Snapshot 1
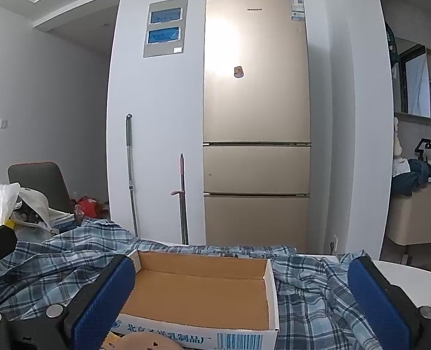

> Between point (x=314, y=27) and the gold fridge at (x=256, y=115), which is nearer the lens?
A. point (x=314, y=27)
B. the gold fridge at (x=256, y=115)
B
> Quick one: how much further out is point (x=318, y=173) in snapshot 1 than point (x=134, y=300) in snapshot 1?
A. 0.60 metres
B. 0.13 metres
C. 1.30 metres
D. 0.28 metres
C
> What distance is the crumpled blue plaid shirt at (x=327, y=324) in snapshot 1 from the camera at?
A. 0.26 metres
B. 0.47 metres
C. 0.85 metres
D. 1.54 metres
A
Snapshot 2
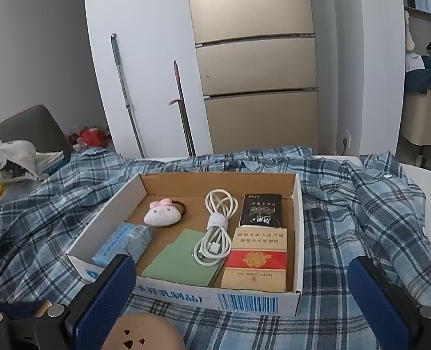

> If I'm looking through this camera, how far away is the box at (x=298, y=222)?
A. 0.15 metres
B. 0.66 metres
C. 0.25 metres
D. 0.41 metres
C
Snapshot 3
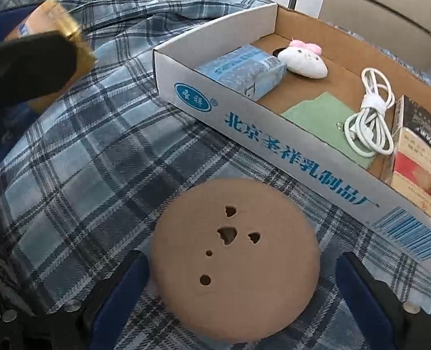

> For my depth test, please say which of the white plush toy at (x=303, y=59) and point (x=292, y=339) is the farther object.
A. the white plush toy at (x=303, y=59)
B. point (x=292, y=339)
A
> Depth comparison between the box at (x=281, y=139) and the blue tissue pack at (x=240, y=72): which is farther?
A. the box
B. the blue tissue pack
B
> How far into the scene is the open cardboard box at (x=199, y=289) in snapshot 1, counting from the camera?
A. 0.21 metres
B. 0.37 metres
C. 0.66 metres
B
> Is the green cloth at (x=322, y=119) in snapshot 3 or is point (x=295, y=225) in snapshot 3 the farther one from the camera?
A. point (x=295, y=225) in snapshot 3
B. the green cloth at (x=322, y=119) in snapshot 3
B
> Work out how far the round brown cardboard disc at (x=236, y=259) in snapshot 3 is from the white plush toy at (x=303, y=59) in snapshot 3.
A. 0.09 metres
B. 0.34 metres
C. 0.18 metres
C
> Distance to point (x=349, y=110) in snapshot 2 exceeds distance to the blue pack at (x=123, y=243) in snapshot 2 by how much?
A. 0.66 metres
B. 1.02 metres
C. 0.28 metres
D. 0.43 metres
B
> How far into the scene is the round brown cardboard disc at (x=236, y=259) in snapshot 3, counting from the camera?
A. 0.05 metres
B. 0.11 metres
B
